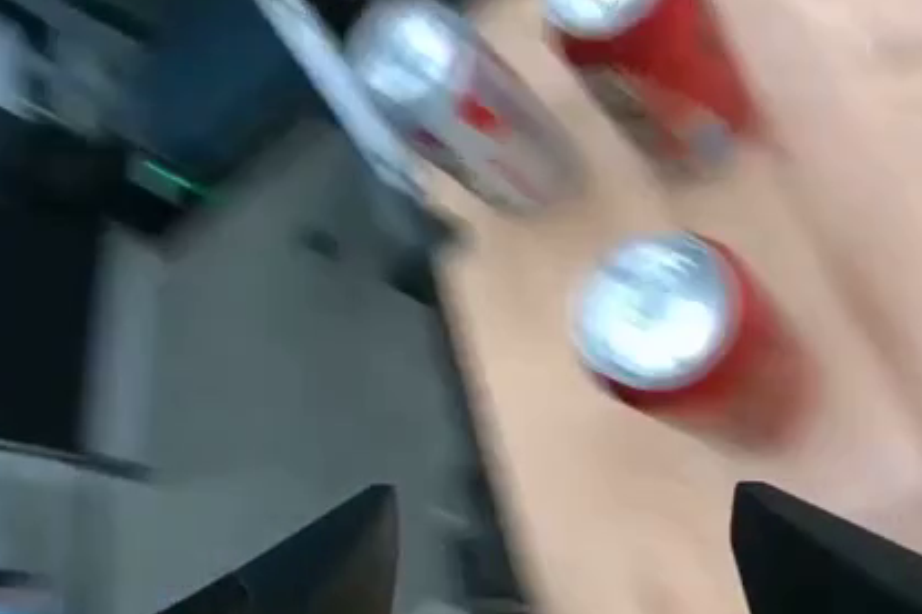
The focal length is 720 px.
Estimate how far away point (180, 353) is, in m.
2.072
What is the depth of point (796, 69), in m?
0.361
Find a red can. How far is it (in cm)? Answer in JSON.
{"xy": [685, 349], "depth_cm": 22.9}
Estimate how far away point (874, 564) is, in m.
0.076
